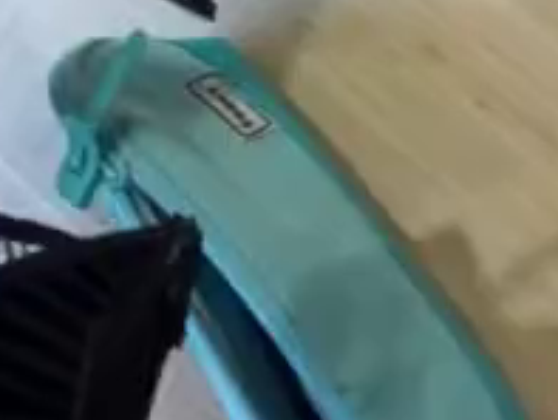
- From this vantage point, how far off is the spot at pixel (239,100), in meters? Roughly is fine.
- I'd say 0.40m.
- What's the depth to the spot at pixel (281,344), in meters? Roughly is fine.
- It's 0.33m away.
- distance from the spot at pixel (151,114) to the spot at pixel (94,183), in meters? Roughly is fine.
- Roughly 0.03m in a straight line.
